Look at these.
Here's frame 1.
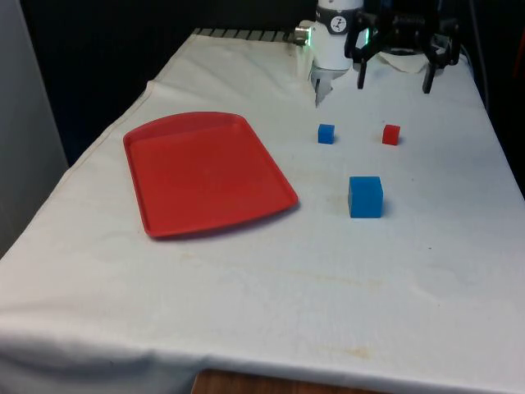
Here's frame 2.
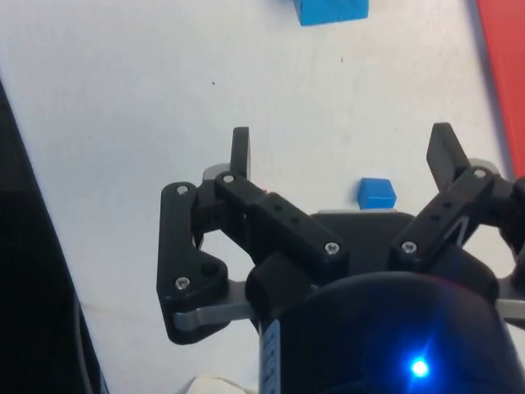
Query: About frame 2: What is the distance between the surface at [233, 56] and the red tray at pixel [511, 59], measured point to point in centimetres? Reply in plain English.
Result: Approximately 24.3 cm.
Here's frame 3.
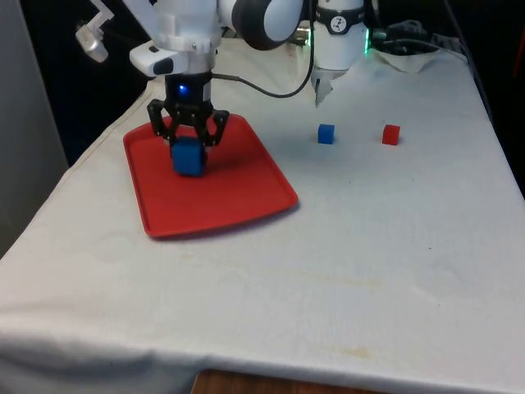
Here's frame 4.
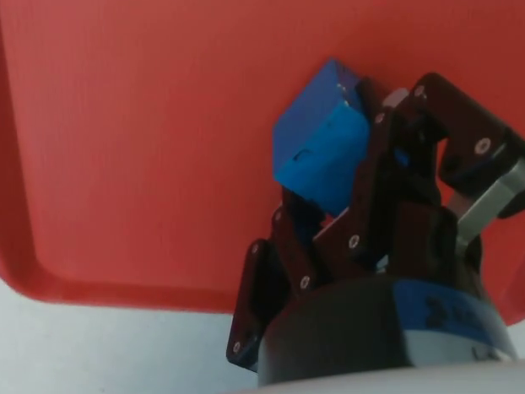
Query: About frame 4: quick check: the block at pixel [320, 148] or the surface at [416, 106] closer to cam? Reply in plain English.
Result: The surface at [416, 106].
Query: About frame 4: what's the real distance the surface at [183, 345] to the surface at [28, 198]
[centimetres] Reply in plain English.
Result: Estimated: 16.0 cm.
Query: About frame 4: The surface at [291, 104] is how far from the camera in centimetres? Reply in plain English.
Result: About 27.6 cm.
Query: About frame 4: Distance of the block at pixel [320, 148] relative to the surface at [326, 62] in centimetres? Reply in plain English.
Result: Estimated: 6.2 cm.
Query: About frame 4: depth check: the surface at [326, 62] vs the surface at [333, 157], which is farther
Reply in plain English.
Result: The surface at [326, 62] is more distant.
